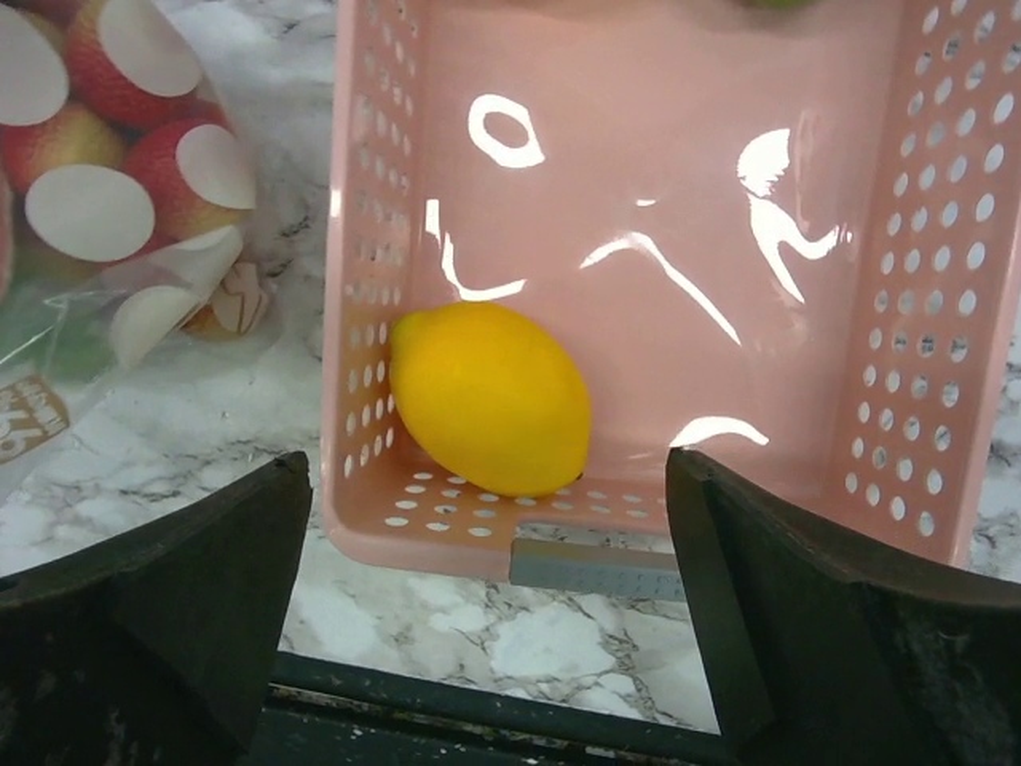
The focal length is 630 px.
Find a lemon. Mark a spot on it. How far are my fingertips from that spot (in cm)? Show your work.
Where the fingertips would meet: pixel (490, 469), depth ≈ 14.9 cm
Lemon: pixel (490, 394), depth ≈ 21.7 cm
Ahead = object depth − fingertip depth = 21.7 − 14.9 = 6.8 cm
Right of the fingertips ≈ -0.3 cm
Down from the fingertips ≈ -1.7 cm
Total distance = √(ahead² + right² + down²) = √(6.8² + (-0.3)² + (-1.7)²) = 7.0 cm
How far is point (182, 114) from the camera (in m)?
0.194
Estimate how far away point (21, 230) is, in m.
0.161
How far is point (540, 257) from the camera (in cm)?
27.1
